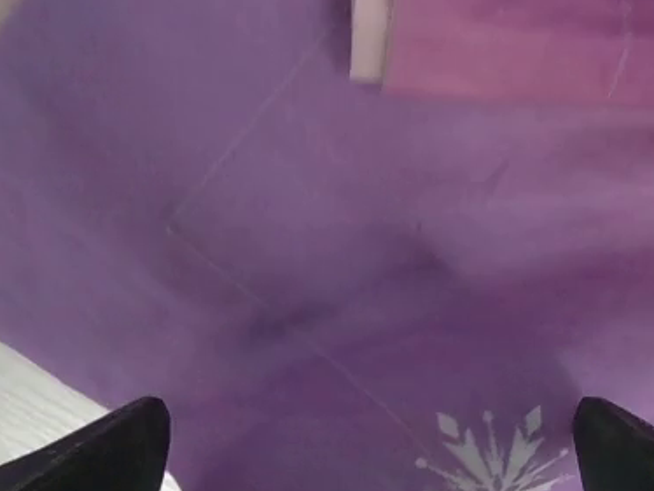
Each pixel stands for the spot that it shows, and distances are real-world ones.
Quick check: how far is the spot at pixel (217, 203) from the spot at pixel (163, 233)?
0.015 metres
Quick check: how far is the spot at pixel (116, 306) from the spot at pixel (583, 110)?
0.123 metres
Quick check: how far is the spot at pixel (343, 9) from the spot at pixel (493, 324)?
0.087 metres
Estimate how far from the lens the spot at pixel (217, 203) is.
0.165 metres
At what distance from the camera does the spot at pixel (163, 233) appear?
0.166 metres
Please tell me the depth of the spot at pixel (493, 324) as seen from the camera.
0.180 metres
